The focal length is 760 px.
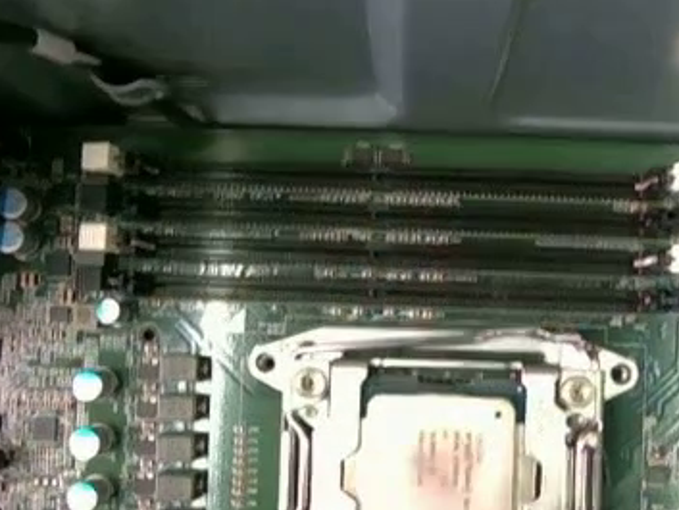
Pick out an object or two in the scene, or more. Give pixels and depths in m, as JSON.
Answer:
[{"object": "cpu cover", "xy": [579, 472], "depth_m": 0.186}]

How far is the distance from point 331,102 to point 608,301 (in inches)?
3.51

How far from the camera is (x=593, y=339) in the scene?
196 mm

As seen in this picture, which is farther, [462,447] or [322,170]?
[322,170]

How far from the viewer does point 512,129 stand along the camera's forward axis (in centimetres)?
20.3

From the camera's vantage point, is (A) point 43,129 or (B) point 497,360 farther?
(A) point 43,129

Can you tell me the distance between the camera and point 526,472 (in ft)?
0.612

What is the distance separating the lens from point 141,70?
19.2cm

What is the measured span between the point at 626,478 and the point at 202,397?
114 millimetres

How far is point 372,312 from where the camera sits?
202 mm

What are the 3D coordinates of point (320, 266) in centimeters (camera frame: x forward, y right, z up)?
(20.5, -0.5, -0.3)

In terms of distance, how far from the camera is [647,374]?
19.4 centimetres

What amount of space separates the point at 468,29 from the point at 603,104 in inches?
2.10

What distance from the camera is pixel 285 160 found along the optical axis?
210mm

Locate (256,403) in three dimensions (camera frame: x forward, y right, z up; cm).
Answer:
(20.3, -2.2, -3.9)

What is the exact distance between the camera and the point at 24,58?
0.589 ft

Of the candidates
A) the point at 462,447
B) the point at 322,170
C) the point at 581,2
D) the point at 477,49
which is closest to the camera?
the point at 581,2
